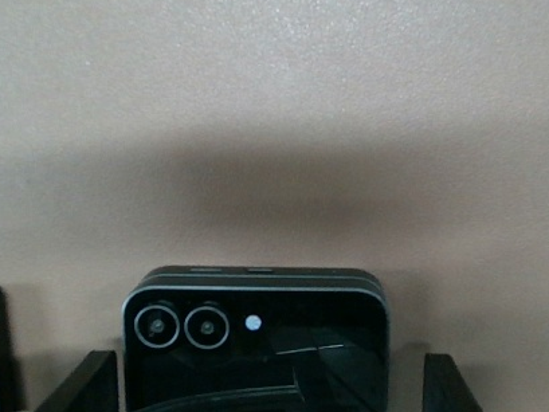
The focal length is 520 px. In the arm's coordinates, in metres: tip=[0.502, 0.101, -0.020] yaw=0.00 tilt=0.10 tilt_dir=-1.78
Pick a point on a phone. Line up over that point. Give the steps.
Phone: pixel (257, 364)
Spot straight below the gripper: (272, 364)
Gap right in the picture ~ -0.001 m
Gap up in the picture ~ 0.014 m
Picture right, in the arm's axes = (cos(yaw), sin(yaw)) = (cos(0.00), sin(0.00)) = (1.000, 0.000)
Picture up, in the arm's axes = (-sin(yaw), cos(yaw)) = (0.000, 1.000)
Move = gap right * picture right + gap up * picture up = -0.001 * (1.000, 0.000) + 0.014 * (0.000, 1.000) = (-0.001, 0.014) m
New position = tip + move = (0.502, 0.101) + (-0.001, 0.014) = (0.501, 0.115) m
Distance to move = sqrt((-0.001)**2 + 0.014**2) = 0.014 m
Lined up before the move (within 0.02 m)? 0.014 < 0.02, so yes
